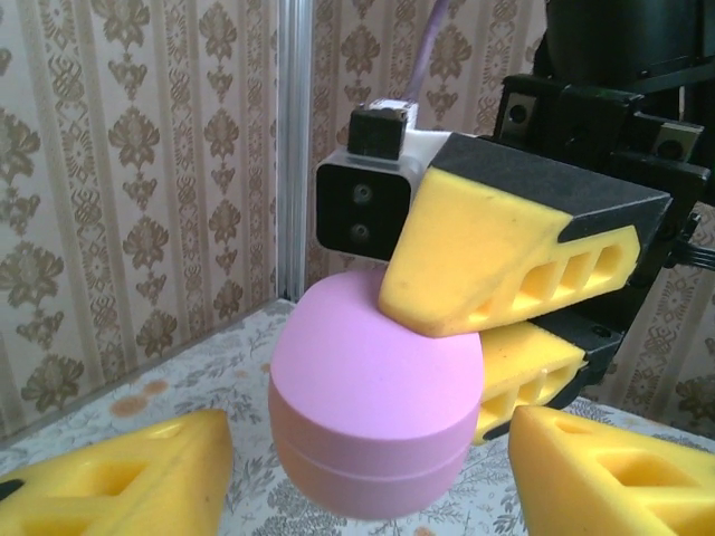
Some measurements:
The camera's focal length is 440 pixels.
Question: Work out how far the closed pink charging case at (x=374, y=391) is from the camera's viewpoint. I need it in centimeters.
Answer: 7.2 centimeters from the camera.

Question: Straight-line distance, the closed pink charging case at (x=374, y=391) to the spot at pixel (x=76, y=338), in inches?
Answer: Approximately 22.5 inches.

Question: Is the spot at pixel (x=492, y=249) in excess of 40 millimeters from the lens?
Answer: yes

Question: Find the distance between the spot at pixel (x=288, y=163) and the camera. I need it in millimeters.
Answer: Around 768 millimeters.

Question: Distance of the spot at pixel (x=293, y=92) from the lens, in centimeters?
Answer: It's roughly 72.2 centimeters from the lens.

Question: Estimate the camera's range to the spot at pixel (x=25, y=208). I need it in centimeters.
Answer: Close to 44.3 centimeters.

